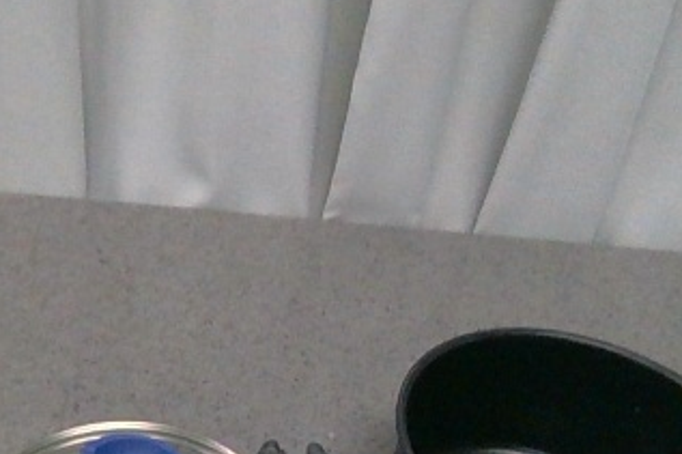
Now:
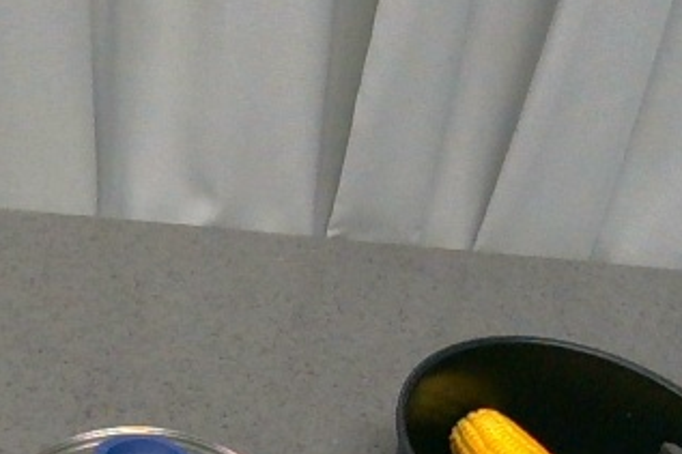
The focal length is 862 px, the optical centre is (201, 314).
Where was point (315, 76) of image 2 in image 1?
[311, 53]
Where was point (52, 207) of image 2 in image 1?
[40, 189]
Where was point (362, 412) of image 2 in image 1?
[359, 404]
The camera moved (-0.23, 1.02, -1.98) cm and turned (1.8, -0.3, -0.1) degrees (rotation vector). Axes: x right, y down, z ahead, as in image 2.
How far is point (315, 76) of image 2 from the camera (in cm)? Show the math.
Same point in image 1: (311, 53)
Lens distortion: small
Without the rotation = (311, 53) rotated by (-1.8, 0.3, 0.1) degrees = (315, 82)
Shift in y = 82 − 76 = 6 px, too small to triangulate
Estimated depth ≈ 65.2 cm
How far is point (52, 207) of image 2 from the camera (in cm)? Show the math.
Same point in image 1: (40, 189)
Lens distortion: small
Without the rotation = (40, 189) rotated by (-1.8, 0.3, 0.1) degrees = (46, 216)
Shift in y = 216 − 207 = 9 px, too small to triangulate
Estimated depth ≈ 74.1 cm
